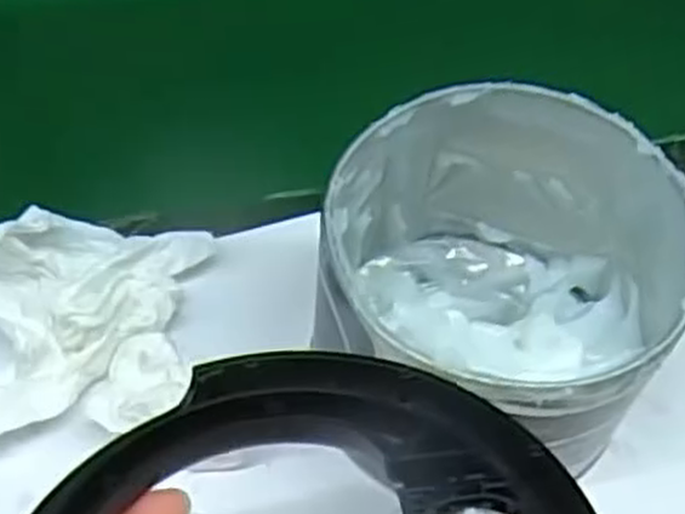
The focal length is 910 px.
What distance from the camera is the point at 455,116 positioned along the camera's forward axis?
34.2 cm

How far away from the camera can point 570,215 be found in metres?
0.37

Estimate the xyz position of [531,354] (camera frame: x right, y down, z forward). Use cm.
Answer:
(6.1, 3.1, 29.4)

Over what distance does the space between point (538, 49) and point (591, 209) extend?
56.1cm

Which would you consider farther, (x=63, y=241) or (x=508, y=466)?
(x=63, y=241)

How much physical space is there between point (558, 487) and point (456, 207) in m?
0.21

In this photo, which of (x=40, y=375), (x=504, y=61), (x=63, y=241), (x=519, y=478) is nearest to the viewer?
(x=519, y=478)

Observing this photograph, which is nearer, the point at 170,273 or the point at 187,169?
the point at 170,273

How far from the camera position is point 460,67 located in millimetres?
932

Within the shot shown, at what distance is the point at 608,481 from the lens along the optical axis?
363 millimetres

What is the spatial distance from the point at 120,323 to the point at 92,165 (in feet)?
1.88

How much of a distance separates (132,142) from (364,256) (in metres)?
0.58

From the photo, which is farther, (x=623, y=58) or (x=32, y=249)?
(x=623, y=58)

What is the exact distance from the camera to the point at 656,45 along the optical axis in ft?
2.70

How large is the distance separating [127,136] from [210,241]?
0.56 meters

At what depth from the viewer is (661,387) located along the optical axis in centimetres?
38.3

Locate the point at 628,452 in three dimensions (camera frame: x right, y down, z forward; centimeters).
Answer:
(11.6, 7.9, 36.8)

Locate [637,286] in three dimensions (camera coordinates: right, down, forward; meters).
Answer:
(0.116, 0.012, 0.358)

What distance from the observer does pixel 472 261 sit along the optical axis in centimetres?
41.3

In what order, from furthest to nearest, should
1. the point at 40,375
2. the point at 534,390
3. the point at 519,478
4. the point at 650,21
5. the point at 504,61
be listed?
the point at 504,61, the point at 650,21, the point at 40,375, the point at 534,390, the point at 519,478

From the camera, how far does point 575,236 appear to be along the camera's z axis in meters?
0.38

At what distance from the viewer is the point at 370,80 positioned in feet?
3.16

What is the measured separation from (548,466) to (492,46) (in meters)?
0.75
